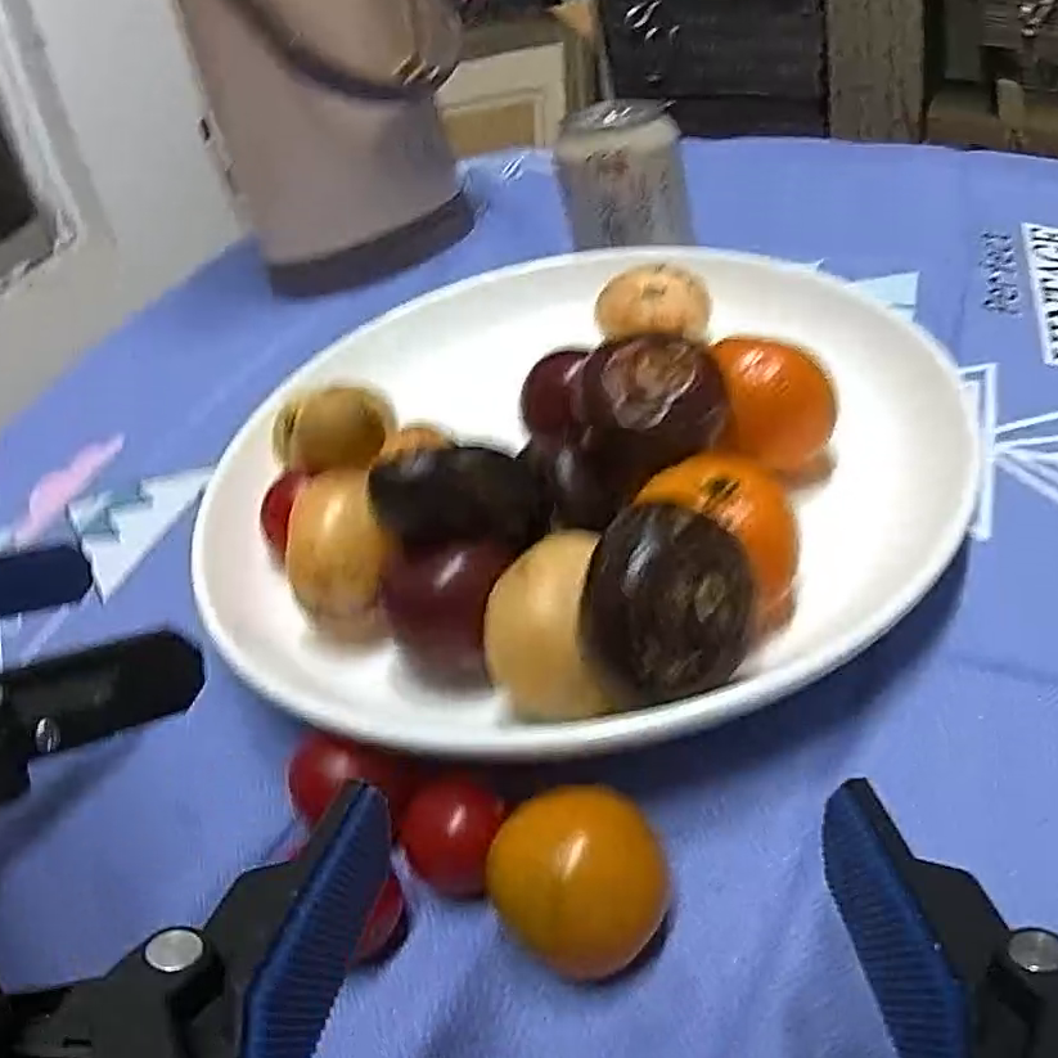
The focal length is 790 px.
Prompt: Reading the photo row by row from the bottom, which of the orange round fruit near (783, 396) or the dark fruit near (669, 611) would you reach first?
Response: The dark fruit.

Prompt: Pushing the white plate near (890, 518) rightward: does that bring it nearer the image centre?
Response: No.

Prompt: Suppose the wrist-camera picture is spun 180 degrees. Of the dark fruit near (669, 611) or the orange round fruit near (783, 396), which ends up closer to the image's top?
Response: The dark fruit.

